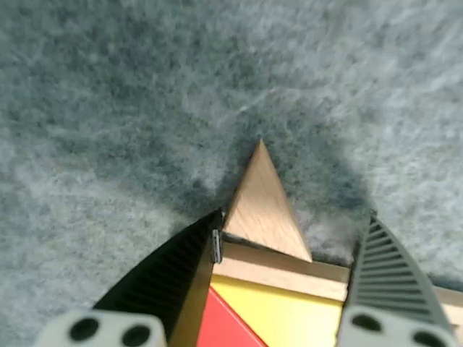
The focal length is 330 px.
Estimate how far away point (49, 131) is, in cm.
11.2
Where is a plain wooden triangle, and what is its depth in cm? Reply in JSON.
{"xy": [261, 218], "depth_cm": 11.7}
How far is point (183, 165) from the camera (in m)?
0.12
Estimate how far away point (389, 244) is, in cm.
10.1
